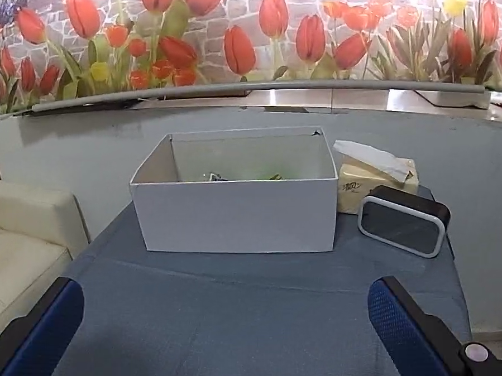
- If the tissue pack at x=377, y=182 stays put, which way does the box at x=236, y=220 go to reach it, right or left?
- Right
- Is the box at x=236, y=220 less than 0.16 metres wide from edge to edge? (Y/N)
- N
